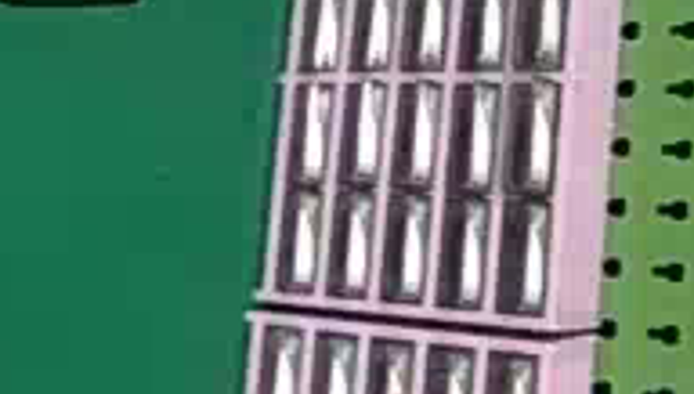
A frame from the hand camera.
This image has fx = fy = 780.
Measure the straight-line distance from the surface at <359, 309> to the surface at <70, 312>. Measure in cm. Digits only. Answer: 17.9
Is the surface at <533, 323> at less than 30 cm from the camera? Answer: No.
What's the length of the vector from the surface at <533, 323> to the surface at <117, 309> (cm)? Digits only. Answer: 24.3
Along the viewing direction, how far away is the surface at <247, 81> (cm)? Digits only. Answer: 56.2
